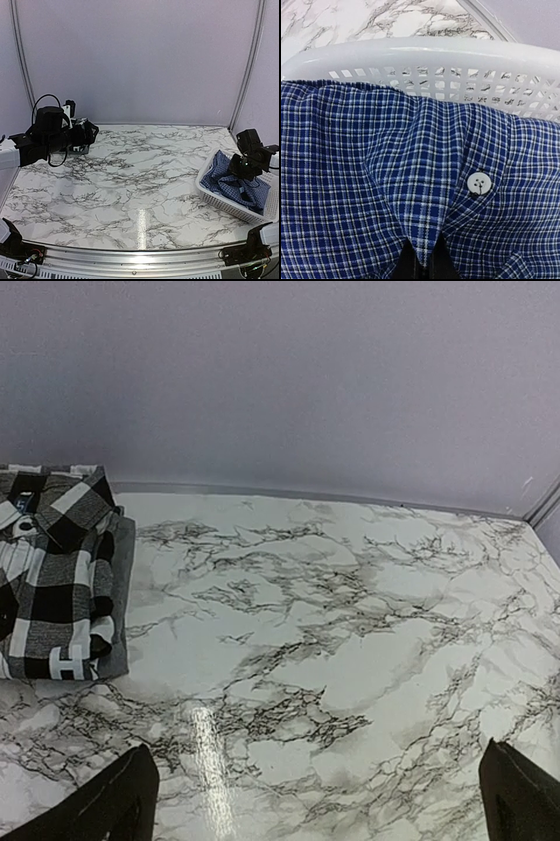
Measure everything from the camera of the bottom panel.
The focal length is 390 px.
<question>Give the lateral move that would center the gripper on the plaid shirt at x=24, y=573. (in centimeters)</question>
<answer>Left 24.5 centimeters</answer>
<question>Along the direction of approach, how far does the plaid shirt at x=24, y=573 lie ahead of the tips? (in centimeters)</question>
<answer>Roughly 17.8 centimeters</answer>
